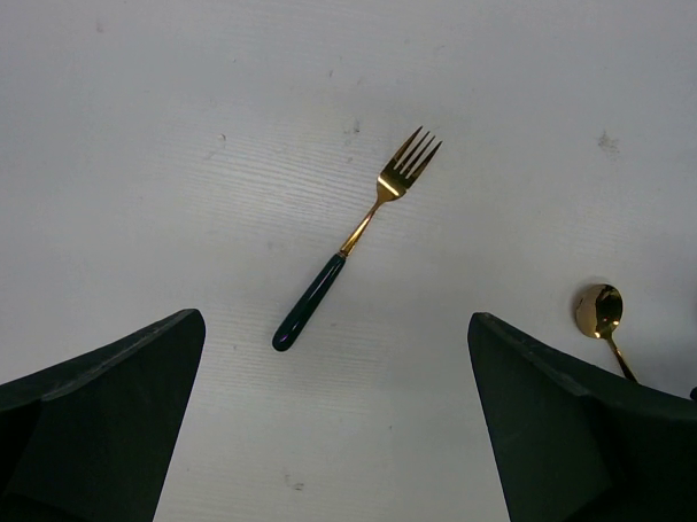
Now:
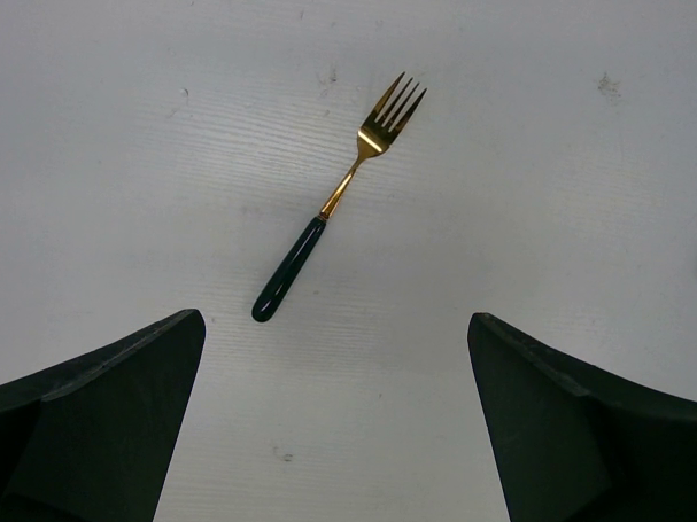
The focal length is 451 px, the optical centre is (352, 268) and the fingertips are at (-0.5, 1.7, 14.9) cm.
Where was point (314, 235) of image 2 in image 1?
[334, 271]
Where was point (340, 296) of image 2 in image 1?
[355, 329]
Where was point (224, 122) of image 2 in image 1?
[256, 165]
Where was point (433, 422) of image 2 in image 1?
[440, 454]
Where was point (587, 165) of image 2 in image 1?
[589, 214]
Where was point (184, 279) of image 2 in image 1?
[210, 307]
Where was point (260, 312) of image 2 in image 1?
[279, 342]
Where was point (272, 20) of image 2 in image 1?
[304, 77]
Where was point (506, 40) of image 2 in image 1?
[515, 100]
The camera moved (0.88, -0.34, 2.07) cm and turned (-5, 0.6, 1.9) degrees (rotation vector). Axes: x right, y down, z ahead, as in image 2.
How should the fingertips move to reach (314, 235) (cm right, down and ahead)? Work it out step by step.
Match in image 1: (334, 271)
Lens distortion: small
With the camera's turn undone = (334, 271) rotated by (5, -0.6, -1.9) degrees = (329, 232)
Shift in x = 329 - 314 = 15 px
Pixels from centre = 329 - 352 = -23 px
Depth = (focal length * move right - pixels from centre * move ahead) / shift = (451 * 0.88 - (-23) * 2.07) / 15 = (396.88 - (-47.61)) / 15 = 444.49 / 15 = 29.6 cm
Right of the camera = (x - centre x) * depth / focal length = (314 - 352) * 29.6 / 451 = -2.5 cm
Down from the camera = (y - centre y) * depth / focal length = (235 - 268) * 29.6 / 451 = -2.2 cm
From the fingertips = (right, down, depth) - fingertips = (-2.5, -2.2, 29.6) - (-0.5, 1.7, 14.9) = (-2.0, -3.9, 14.7) cm
Between the fingers? no
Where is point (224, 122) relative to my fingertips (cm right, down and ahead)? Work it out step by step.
Match in image 1: (256, 165)
Lens distortion: small
With the camera's turn undone = (256, 165) rotated by (5, -0.6, -1.9) degrees = (245, 126)
Shift in x = 245 - 224 = 21 px
Pixels from centre = 245 - 352 = -107 px
Depth = (focal length * move right - pixels from centre * move ahead) / shift = (451 * 0.88 - (-107) * 2.07) / 21 = (396.88 - (-221.49)) / 21 = 618.37 / 21 = 29.4 cm
Right of the camera = (x - centre x) * depth / focal length = (224 - 352) * 29.4 / 451 = -8.3 cm
Down from the camera = (y - centre y) * depth / focal length = (122 - 268) * 29.4 / 451 = -9.5 cm
From the fingertips = (right, down, depth) - fingertips = (-8.3, -9.5, 29.4) - (-0.5, 1.7, 14.9) = (-7.8, -11.2, 14.5) cm
Between the fingers? no
